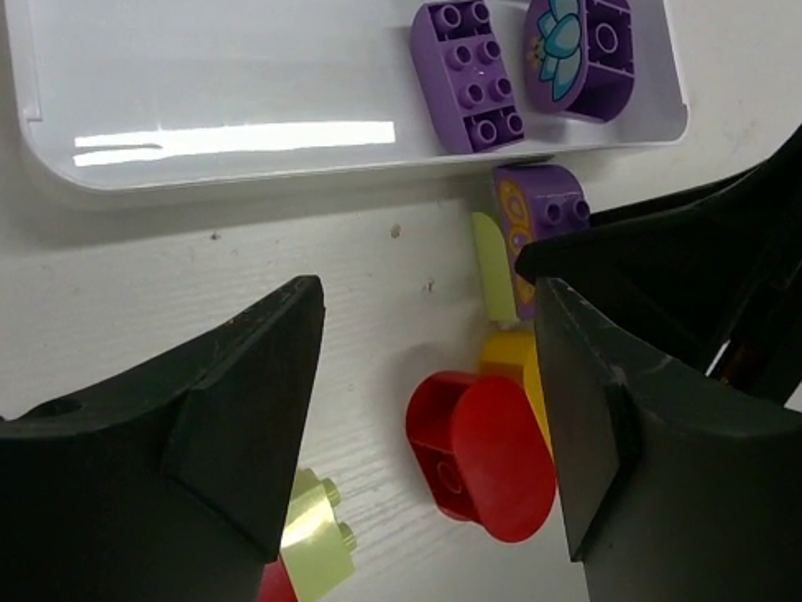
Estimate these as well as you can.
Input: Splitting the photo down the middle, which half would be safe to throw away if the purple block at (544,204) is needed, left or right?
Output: left
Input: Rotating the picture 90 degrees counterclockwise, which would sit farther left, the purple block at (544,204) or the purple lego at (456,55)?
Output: the purple lego
